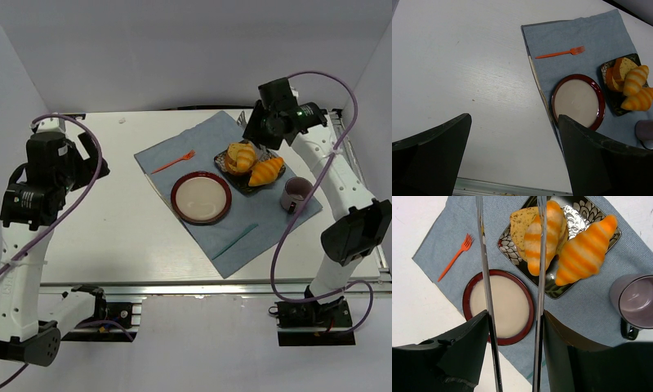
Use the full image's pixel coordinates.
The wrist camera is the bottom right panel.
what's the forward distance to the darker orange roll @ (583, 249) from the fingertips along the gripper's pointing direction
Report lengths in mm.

159 millimeters

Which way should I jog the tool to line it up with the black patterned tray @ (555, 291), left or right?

right

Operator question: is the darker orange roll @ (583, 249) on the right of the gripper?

yes

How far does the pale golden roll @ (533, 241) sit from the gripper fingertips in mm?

174 millimeters

